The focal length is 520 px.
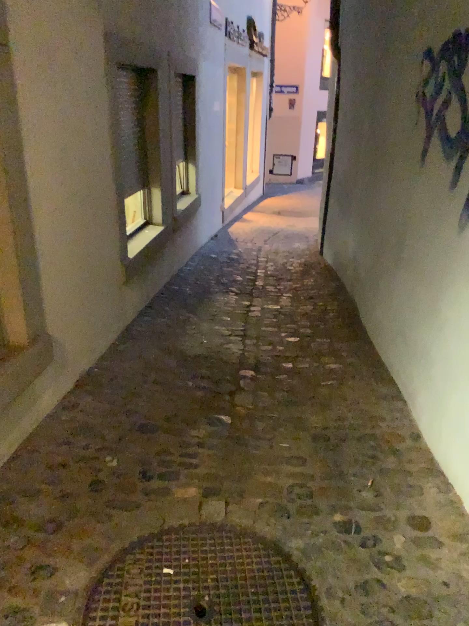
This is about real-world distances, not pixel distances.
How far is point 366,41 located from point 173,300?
253 cm

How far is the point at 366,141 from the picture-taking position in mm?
4043

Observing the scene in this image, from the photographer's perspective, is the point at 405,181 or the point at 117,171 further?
the point at 117,171

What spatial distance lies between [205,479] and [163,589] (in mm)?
535

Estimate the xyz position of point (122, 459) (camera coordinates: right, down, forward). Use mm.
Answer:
(-465, 641, 2158)

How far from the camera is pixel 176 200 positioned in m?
4.70

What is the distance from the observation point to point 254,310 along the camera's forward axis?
3.97m

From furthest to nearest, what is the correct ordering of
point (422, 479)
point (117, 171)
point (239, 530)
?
point (117, 171) → point (422, 479) → point (239, 530)

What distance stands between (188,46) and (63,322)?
311 cm

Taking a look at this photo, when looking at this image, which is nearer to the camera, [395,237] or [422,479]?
[422,479]

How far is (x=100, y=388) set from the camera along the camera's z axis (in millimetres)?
2680

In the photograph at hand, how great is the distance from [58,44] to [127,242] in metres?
1.43

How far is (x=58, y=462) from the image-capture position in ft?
6.89

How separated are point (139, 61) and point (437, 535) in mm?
3171

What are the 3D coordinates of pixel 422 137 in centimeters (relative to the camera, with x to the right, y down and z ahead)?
(95, -85, 261)

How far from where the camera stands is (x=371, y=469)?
7.01 ft

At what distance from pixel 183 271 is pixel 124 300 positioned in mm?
1508

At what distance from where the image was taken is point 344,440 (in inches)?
92.1

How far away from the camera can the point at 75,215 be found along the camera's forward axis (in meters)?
2.57

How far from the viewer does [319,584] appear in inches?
63.8

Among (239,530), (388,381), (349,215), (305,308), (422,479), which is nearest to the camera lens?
(239,530)

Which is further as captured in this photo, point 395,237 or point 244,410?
point 395,237

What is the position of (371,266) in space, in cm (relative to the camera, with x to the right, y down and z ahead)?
(96, -27, 358)
